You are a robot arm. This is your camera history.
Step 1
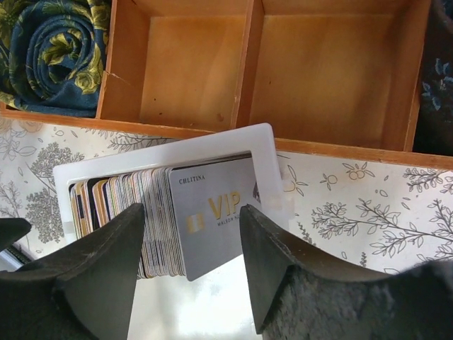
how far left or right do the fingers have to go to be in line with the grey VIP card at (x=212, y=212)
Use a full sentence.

The left/right displacement of the grey VIP card at (x=212, y=212) relative to the tool tip is 0.010 m to the right.

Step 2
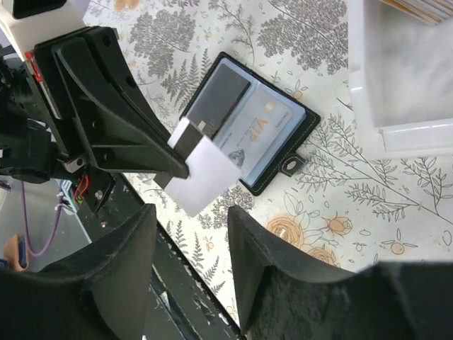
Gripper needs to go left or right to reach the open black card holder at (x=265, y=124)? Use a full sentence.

Aligning the TCP with the open black card holder at (x=265, y=124) requires a shift to the right.

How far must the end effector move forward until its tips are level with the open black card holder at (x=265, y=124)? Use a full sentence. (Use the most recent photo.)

The along-axis distance from the fingertips to the open black card holder at (x=265, y=124) works out to 0.166 m.

